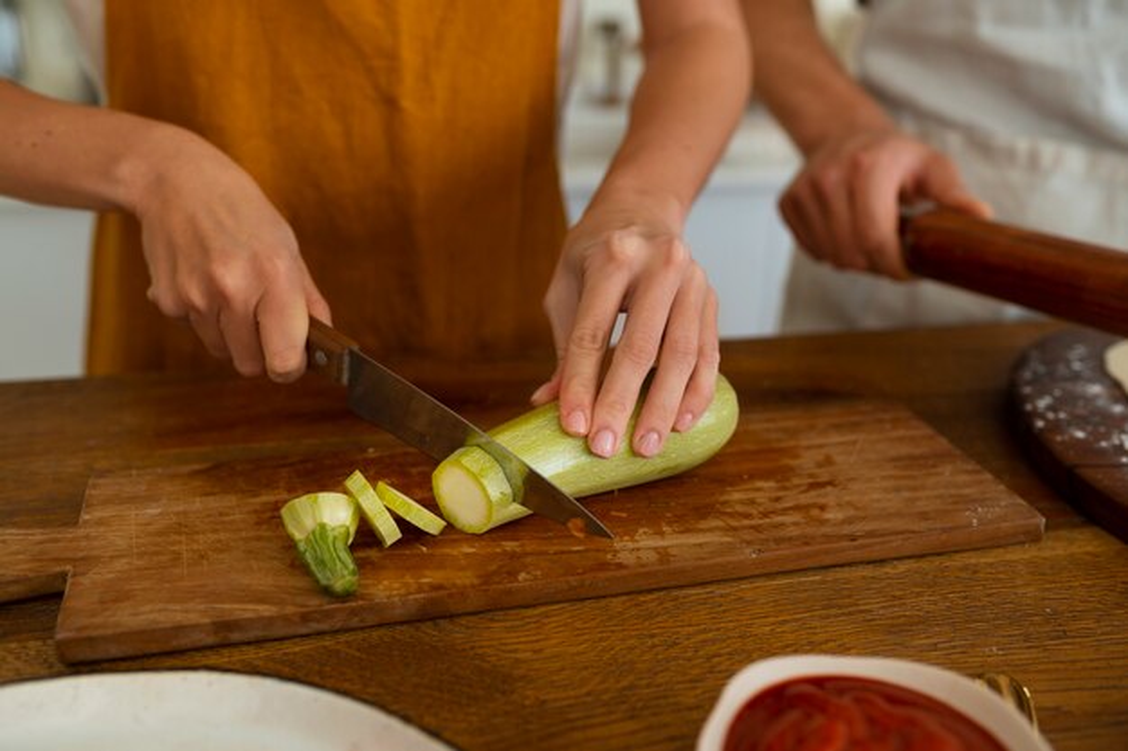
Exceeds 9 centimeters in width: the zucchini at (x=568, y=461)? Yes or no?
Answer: No.
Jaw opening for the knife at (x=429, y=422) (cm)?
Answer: 3
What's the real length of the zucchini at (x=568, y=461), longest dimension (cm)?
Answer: 17
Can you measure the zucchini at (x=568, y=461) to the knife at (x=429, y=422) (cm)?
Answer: 8
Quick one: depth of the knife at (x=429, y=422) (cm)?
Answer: 98
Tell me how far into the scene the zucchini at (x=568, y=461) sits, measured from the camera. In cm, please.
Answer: 98
